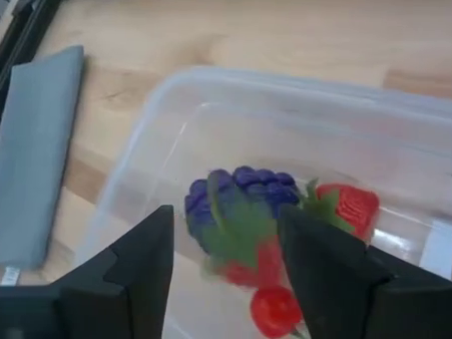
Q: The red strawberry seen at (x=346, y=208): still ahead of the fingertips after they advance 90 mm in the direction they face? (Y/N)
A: N.
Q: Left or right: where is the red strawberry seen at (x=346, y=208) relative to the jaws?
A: right
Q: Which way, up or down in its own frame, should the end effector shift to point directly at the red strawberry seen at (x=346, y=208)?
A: Down.
